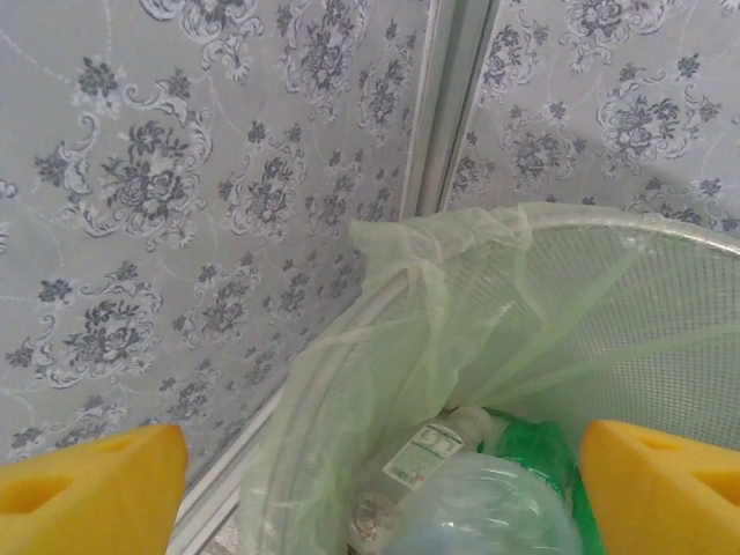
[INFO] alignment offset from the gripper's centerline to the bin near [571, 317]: right 10.8 centimetres, down 5.9 centimetres
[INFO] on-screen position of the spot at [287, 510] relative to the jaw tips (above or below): below
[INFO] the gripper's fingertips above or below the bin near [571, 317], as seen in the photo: below
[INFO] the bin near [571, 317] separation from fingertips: 19.8 centimetres
